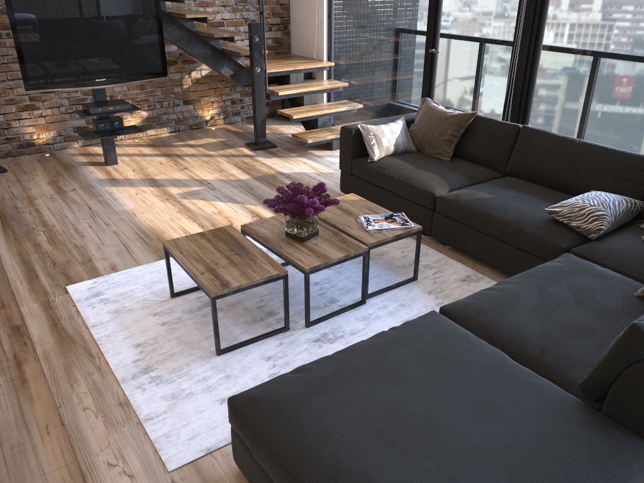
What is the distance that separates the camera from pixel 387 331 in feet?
7.43

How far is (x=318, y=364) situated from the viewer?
81.1 inches

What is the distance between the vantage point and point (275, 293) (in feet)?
10.4

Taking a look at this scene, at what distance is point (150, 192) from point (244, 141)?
1.63m

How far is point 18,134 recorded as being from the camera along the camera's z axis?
5455 millimetres

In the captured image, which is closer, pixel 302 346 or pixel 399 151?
pixel 302 346

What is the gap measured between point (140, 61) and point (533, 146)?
11.2 feet

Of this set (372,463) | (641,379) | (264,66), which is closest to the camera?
(372,463)

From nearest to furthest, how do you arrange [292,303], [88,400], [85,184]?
[88,400] → [292,303] → [85,184]

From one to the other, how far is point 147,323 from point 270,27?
4714 millimetres

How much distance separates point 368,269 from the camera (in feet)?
9.97

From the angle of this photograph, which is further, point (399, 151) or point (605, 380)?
point (399, 151)

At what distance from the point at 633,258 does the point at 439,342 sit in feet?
4.25

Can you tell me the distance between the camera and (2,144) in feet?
17.7

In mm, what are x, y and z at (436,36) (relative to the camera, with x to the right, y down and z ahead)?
(1017, -1900, 4967)

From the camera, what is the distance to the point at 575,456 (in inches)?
65.0

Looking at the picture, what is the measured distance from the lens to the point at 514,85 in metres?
4.40

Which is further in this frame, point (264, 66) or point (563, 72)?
point (264, 66)

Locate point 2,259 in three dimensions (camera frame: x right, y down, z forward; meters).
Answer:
(-2.05, 0.06, 3.57)

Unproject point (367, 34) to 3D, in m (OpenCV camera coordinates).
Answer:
(0.47, -2.20, 5.71)

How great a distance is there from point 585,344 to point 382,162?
91.6 inches

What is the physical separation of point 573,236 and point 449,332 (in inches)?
49.6

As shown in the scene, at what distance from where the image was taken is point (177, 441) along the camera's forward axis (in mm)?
2183
